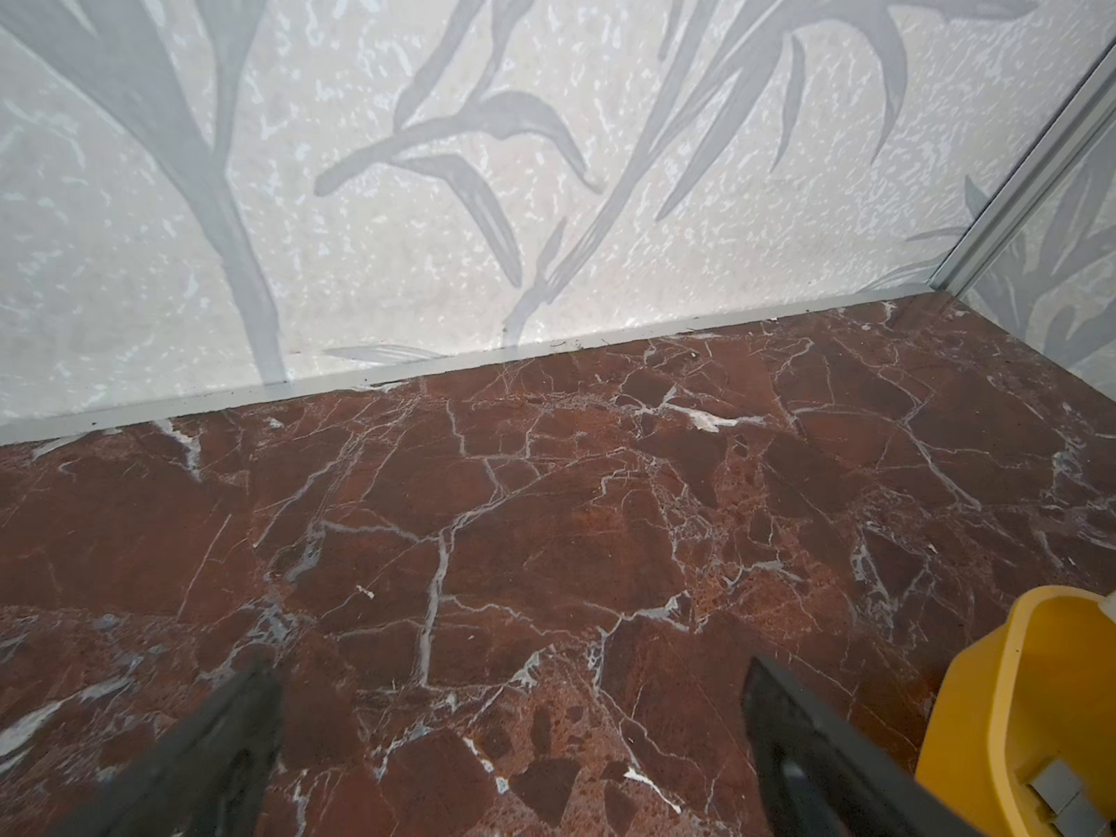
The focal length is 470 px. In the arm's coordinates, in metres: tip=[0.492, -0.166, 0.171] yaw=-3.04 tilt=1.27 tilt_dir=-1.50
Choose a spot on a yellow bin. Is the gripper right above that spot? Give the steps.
Yellow bin: at (1054, 690)
Going straight down, the gripper lands at: (475, 822)
Offset right in the image ≈ 0.315 m
Offset up in the image ≈ 0.051 m
Image right, in the arm's axes = (cos(yaw), sin(yaw)) = (cos(-3.04), sin(-3.04)) = (-0.995, -0.101)
Image up, in the arm's axes = (-sin(yaw), cos(yaw)) = (0.101, -0.995)
Move = offset right · image right + offset up · image up = 0.315 · (-0.995, -0.101) + 0.051 · (0.101, -0.995) = (-0.308, -0.083) m
New position = tip + move = (0.492, -0.166) + (-0.308, -0.083) = (0.184, -0.249) m
Distance to move = √((-0.308)² + (-0.083)²) = 0.319 m
Lined up (within 0.02 m)? 0.319 ≥ 0.02, so no
